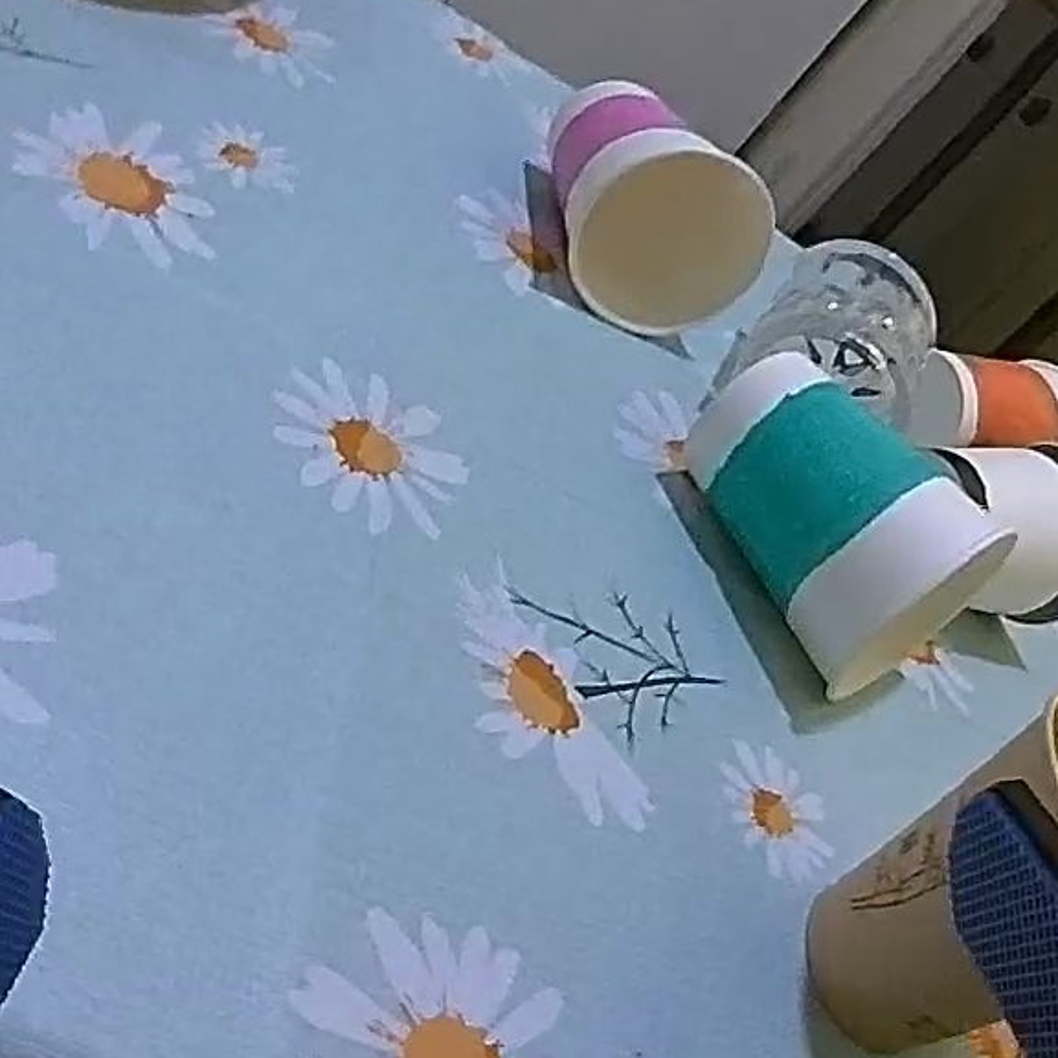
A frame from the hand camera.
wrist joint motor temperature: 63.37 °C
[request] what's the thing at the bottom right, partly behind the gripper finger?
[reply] It's a brown cup with dark markings printed on its side.
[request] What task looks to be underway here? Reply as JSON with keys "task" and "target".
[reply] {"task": "picking up or sorting", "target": "cups"}
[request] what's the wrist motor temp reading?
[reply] 63.37 °C
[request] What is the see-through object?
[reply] It's a clear cup lying on its side.
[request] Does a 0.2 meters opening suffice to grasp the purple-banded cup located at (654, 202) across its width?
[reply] Yes
